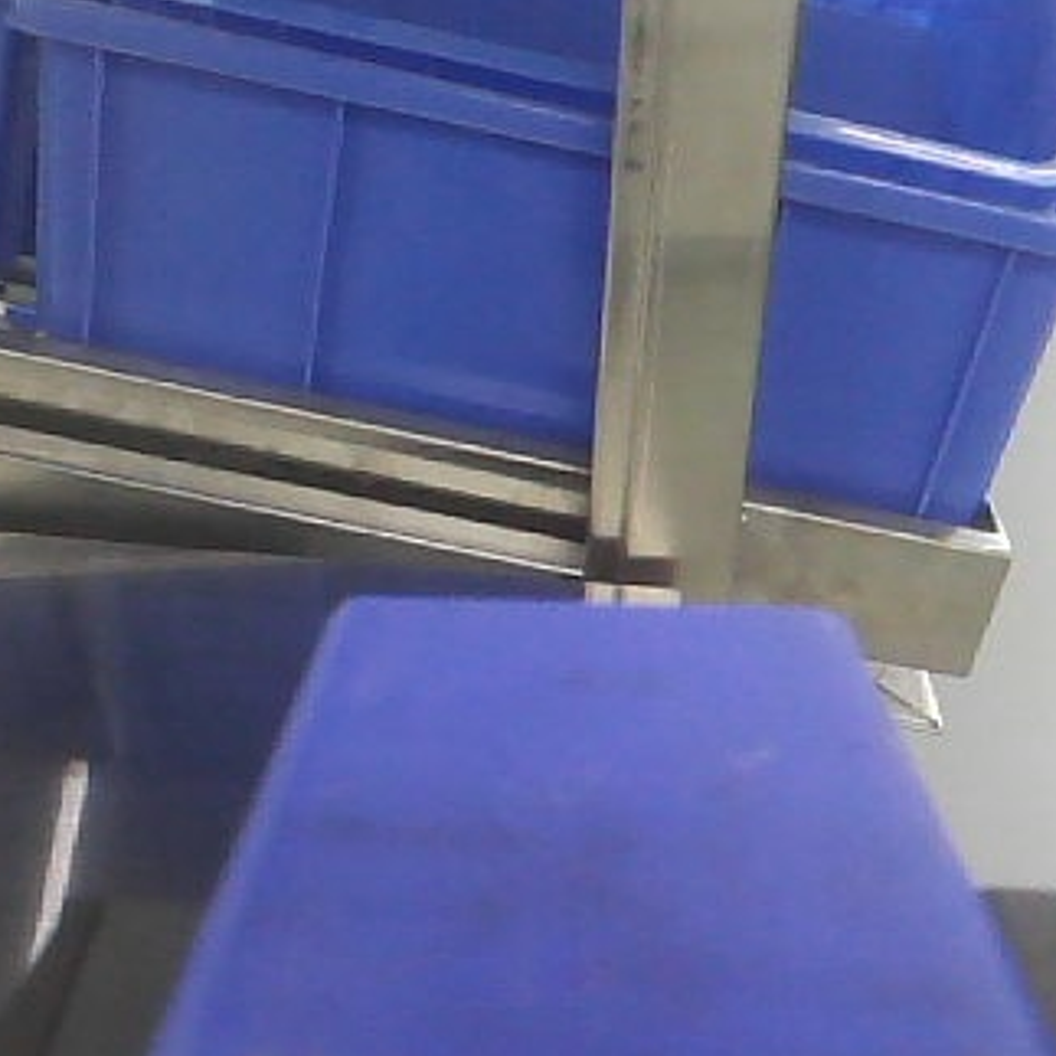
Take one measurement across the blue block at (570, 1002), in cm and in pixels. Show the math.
Actual size: about 4.0 cm
Endpoints: (174, 1002), (1024, 1002)
Size in pixels = 1024 - 174 = 850 px
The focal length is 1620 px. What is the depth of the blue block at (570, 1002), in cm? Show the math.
Depth = focal length * actual size / size in pixels = 1620 * 4.0 / 850 = 7.6 cm
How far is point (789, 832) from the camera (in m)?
0.092
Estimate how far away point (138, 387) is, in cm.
70.7
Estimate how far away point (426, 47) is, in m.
0.672
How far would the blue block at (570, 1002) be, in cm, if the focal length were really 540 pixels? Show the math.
Depth = focal length * actual size / size in pixels = 540 * 4.0 / 850 = 2.5 cm
